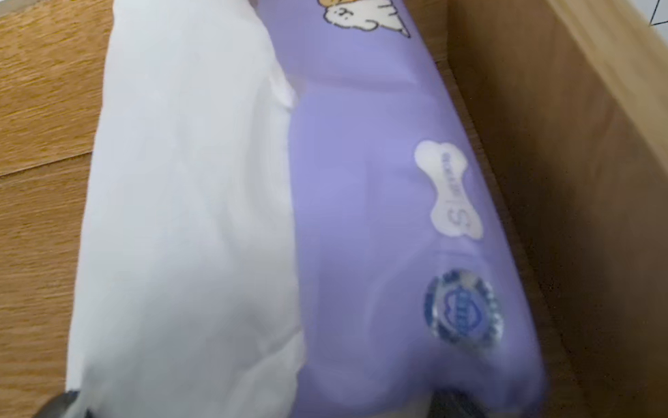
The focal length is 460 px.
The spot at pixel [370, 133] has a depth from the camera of 0.106 metres.
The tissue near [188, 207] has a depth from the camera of 0.095 metres.
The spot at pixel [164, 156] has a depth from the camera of 0.101 metres.
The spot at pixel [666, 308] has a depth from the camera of 0.084 metres.
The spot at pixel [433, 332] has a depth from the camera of 0.087 metres.
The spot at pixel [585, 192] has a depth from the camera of 0.102 metres.
